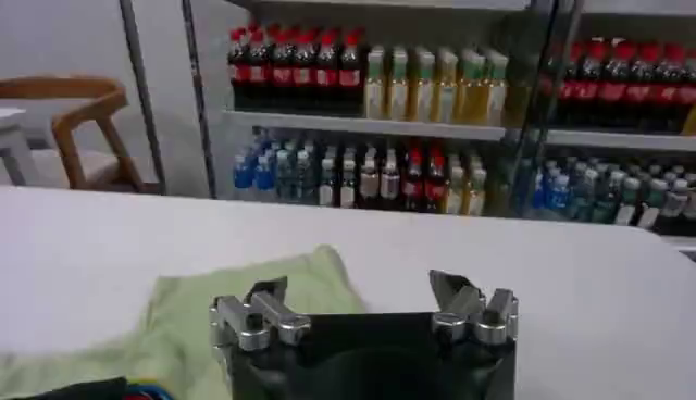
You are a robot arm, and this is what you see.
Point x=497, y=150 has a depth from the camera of 117.8 cm.
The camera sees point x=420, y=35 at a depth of 132.6 cm.
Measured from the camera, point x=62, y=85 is 144.1 cm away.
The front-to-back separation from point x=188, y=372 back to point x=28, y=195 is 22.0 cm.
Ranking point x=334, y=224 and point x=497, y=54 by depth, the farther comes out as point x=497, y=54.
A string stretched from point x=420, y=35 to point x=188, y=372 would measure 136.5 cm.
